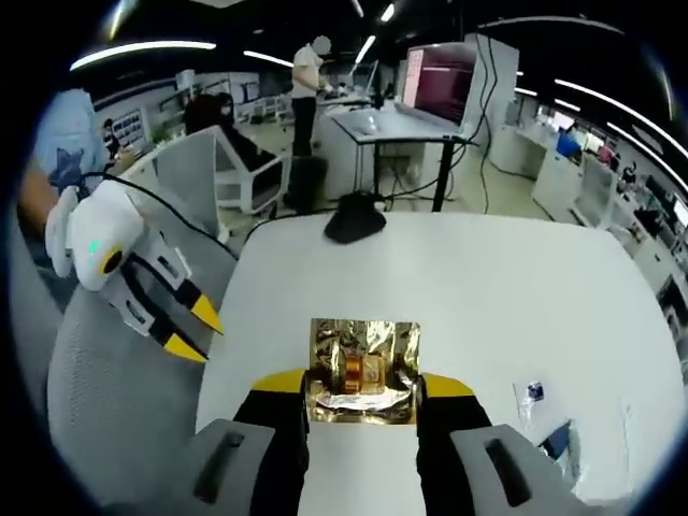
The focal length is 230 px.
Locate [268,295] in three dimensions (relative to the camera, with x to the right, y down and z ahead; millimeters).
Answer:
(-115, 33, 273)

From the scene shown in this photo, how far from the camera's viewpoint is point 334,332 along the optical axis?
12.1 centimetres

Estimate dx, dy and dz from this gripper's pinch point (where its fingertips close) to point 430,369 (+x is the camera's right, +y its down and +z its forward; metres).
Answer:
(0.062, 0.046, 0.080)

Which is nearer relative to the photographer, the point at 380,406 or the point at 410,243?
the point at 380,406

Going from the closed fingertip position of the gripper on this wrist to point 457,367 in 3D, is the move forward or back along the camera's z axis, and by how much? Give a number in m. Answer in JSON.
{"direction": "forward", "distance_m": 0.079}

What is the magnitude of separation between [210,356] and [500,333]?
34.5 centimetres

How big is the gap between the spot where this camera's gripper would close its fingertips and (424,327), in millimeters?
132

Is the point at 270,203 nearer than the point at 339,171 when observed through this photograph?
Yes

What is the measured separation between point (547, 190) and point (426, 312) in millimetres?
2675

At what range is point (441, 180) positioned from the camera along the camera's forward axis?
2.171 ft

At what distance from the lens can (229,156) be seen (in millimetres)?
856

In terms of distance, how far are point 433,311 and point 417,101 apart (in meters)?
0.593

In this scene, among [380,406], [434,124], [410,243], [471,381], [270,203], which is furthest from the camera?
[270,203]

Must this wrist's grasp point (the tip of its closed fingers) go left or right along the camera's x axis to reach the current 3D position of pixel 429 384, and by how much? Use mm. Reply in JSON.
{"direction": "right", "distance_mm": 22}

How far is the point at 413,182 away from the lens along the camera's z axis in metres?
1.836

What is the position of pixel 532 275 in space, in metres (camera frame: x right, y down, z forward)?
(0.287, 0.010, 0.295)

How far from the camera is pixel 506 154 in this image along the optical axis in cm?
241.1

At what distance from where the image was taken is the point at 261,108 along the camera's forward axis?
3.766 m

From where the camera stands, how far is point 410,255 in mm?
324

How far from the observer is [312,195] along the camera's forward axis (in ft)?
5.375

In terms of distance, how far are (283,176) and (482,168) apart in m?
2.823

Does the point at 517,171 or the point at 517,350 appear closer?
the point at 517,350

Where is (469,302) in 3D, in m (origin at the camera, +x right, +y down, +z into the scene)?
(0.141, 0.042, 0.265)

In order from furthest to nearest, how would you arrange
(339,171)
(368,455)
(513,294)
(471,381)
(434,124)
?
(339,171)
(434,124)
(513,294)
(471,381)
(368,455)

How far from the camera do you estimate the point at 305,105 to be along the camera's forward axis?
1621 millimetres

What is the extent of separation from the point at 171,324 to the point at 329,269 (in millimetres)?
209

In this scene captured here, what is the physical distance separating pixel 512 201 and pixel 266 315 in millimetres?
2662
